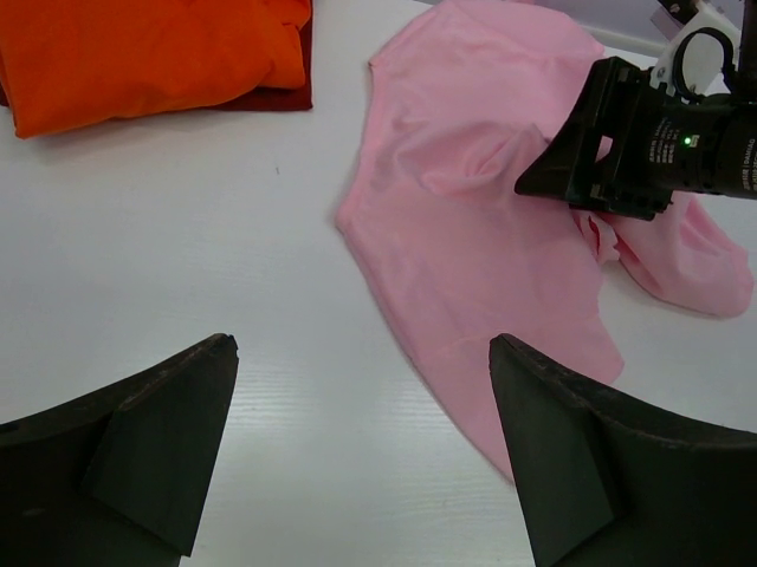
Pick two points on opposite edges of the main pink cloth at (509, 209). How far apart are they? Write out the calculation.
Physical span ≈ 38.9 cm
Edge pixels: (391, 40), (620, 367)
Span in pixels = √((620 − 391)² + (367 − 40)²) = 399 px
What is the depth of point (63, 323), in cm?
32.2
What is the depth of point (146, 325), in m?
0.334
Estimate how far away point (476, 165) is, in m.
0.444
